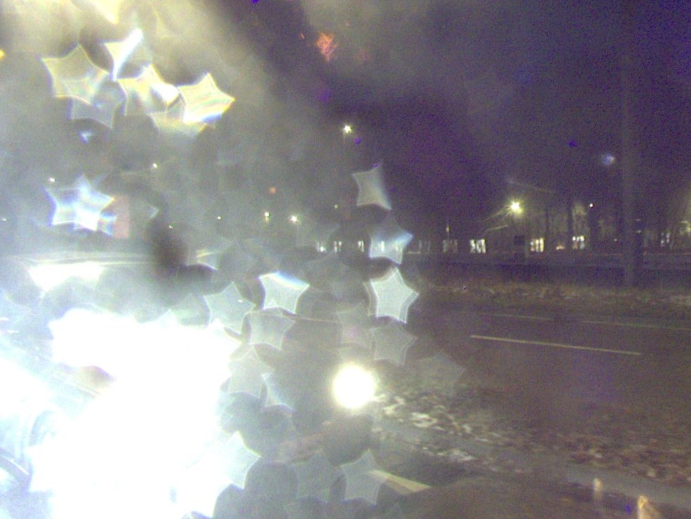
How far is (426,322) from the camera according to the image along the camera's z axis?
44.4ft

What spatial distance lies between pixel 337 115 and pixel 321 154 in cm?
1391

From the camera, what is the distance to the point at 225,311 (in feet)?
18.1

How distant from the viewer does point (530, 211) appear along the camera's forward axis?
178 feet

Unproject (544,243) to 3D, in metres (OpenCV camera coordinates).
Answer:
(17.66, -1.36, 61.74)

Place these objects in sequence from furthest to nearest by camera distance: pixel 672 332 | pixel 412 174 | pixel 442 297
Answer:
pixel 412 174, pixel 442 297, pixel 672 332

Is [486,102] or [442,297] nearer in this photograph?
[442,297]

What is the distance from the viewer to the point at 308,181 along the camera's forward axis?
78.4 meters

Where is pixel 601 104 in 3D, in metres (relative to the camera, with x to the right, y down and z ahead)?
(18.20, -10.70, 48.90)

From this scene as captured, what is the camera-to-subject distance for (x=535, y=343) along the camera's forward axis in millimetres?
10491

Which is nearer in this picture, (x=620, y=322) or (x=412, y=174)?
(x=620, y=322)

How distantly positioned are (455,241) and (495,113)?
1523 cm

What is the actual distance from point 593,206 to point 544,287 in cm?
3900

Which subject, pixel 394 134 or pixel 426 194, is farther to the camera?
pixel 426 194

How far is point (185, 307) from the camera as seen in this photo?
544cm

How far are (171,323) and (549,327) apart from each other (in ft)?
29.6

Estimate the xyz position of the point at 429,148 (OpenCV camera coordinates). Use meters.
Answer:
(7.79, -9.94, 64.67)

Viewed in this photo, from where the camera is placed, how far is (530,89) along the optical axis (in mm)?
62196

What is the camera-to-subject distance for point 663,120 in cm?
4857

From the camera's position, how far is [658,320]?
12.4 meters

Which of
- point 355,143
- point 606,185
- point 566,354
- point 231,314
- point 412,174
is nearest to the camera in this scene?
point 231,314

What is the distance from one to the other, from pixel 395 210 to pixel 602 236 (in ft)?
68.5

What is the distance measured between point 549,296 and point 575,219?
1495 inches
